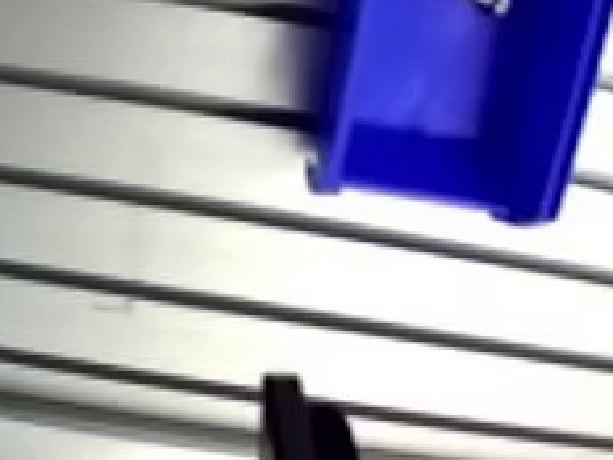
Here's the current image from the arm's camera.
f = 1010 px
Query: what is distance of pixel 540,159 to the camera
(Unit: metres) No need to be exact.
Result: 0.43 m
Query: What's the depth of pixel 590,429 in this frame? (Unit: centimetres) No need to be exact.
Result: 55 cm
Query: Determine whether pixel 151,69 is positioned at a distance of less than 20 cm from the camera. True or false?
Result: false
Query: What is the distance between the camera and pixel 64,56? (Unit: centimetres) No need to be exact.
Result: 45 cm
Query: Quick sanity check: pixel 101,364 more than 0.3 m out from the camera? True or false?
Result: true
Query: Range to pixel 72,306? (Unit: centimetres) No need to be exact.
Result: 50 cm
